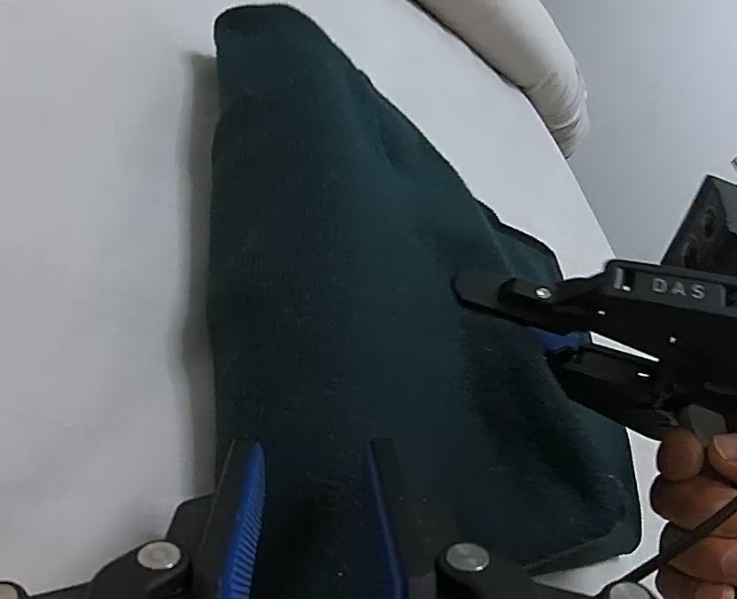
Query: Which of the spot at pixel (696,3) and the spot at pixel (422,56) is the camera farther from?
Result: the spot at pixel (696,3)
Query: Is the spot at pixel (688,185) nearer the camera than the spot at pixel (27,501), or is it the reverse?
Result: the spot at pixel (27,501)
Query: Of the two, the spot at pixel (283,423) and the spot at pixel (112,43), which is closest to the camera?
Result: the spot at pixel (283,423)
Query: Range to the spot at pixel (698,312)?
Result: ~0.155 metres
